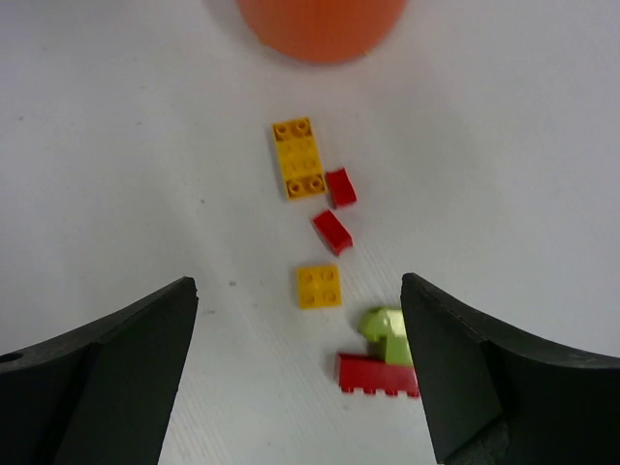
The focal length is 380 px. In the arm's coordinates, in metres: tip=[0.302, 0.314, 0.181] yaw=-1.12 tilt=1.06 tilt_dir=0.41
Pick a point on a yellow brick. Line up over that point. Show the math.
Yellow brick: pixel (320, 281)
Where the gripper would land: (289, 296)
Error right in the picture ~ 0.022 m
Error up in the picture ~ 0.011 m
Picture right, in the arm's axes = (cos(yaw), sin(yaw)) = (cos(-1.12), sin(-1.12)) = (0.436, -0.900)
Picture up, in the arm's axes = (-sin(yaw), cos(yaw)) = (0.900, 0.436)
Move = error right * picture right + error up * picture up = 0.022 * (0.436, -0.900) + 0.011 * (0.900, 0.436) = (0.019, -0.015) m
Target = tip + move = (0.302, 0.314) + (0.019, -0.015) = (0.321, 0.299) m
Distance to move = sqrt(0.019**2 + (-0.015)**2) = 0.024 m
Lined up before the move (within 0.02 m)? 0.024 >= 0.02, so no
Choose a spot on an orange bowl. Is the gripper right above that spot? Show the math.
Orange bowl: pixel (322, 31)
Where the gripper would land: (289, 296)
Error right in the picture ~ 0.022 m
Error up in the picture ~ 0.193 m
Picture right, in the arm's axes = (cos(yaw), sin(yaw)) = (cos(-1.12), sin(-1.12)) = (0.436, -0.900)
Picture up, in the arm's axes = (-sin(yaw), cos(yaw)) = (0.900, 0.436)
Move = error right * picture right + error up * picture up = 0.022 * (0.436, -0.900) + 0.193 * (0.900, 0.436) = (0.183, 0.064) m
Target = tip + move = (0.302, 0.314) + (0.183, 0.064) = (0.485, 0.378) m
Distance to move = sqrt(0.183**2 + 0.064**2) = 0.194 m
Lined up (within 0.02 m)? 0.194 >= 0.02, so no
